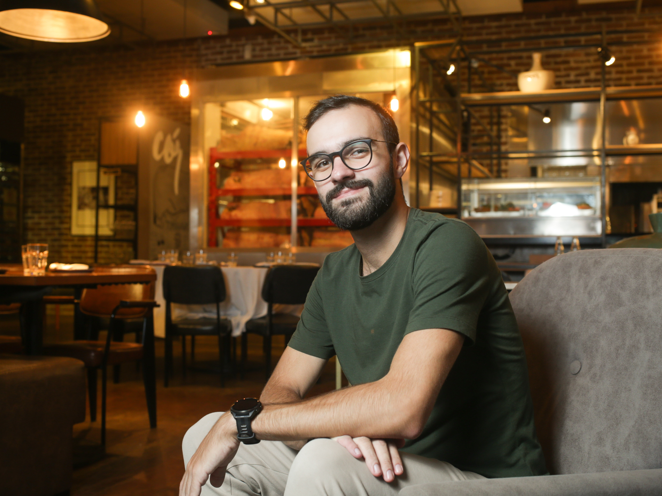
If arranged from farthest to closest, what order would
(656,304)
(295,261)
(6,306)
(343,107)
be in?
1. (295,261)
2. (6,306)
3. (343,107)
4. (656,304)

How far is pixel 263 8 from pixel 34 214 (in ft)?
17.6

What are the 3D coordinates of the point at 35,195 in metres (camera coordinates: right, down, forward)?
(-4.69, -0.84, 9.35)

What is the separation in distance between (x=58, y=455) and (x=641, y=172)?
6.81 meters

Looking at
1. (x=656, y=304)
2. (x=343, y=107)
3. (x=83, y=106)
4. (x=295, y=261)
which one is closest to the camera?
(x=656, y=304)

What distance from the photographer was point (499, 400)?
1.11 metres

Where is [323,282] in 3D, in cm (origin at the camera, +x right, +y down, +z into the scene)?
(-2, 8, 136)

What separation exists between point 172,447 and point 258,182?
14.3 ft

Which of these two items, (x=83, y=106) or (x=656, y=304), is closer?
(x=656, y=304)

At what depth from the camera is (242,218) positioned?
6994 mm

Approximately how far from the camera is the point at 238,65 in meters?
7.08

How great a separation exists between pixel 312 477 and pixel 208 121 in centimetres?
668

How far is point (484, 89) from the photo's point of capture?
7836mm

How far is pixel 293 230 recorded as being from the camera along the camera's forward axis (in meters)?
6.79

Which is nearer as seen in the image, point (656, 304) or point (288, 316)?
point (656, 304)

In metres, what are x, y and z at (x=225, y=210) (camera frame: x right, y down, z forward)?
(-1.26, -0.45, 7.09)

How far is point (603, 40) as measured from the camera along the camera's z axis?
555 cm

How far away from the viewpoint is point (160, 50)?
28.9 feet

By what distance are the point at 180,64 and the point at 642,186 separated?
651 centimetres

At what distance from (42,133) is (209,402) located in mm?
7250

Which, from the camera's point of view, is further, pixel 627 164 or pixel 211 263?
pixel 627 164

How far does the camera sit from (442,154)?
6.09m

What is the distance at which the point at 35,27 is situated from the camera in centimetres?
349
